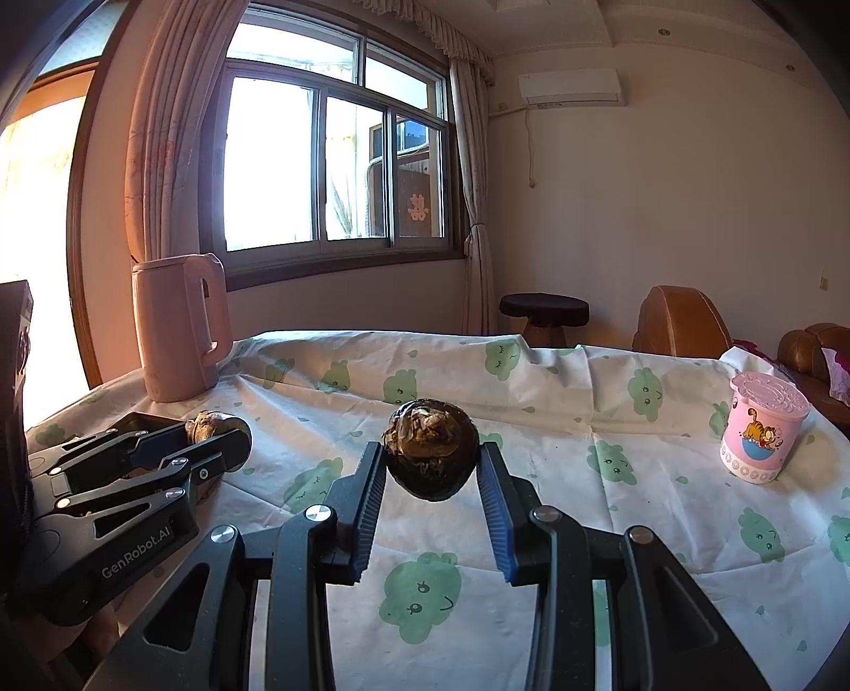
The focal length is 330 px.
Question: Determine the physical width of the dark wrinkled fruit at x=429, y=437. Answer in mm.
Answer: roughly 36 mm

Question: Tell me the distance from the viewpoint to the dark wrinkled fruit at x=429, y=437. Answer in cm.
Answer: roughly 11.1 cm

